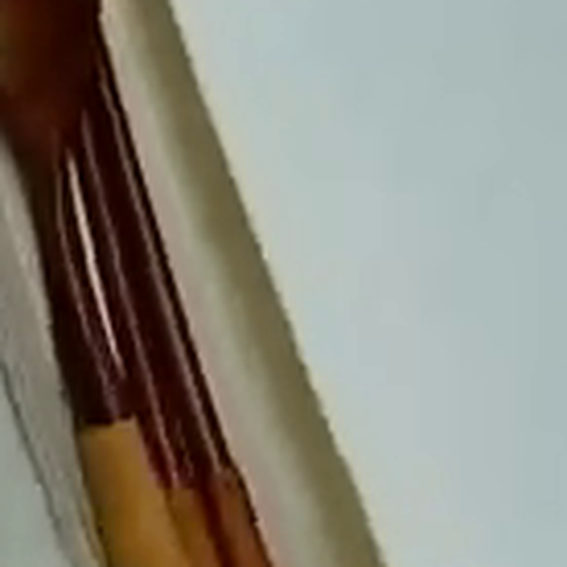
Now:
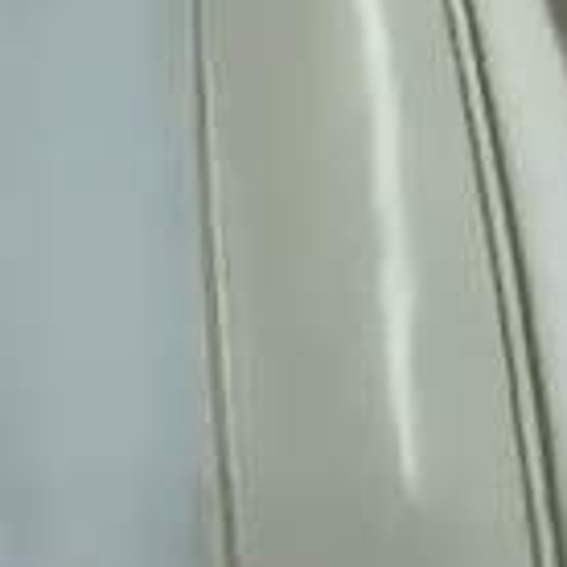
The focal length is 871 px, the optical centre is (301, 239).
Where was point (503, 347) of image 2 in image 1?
out of view
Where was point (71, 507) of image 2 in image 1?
out of view
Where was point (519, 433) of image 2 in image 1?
out of view
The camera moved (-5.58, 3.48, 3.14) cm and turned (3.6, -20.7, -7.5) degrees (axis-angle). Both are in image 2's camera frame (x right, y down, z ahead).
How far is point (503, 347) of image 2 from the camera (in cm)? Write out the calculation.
Match in image 1: out of view, so can't triangulate
Estimated depth: about 13.9 cm
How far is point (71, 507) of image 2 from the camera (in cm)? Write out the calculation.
Match in image 1: out of view, so can't triangulate
Estimated depth: about 13.4 cm
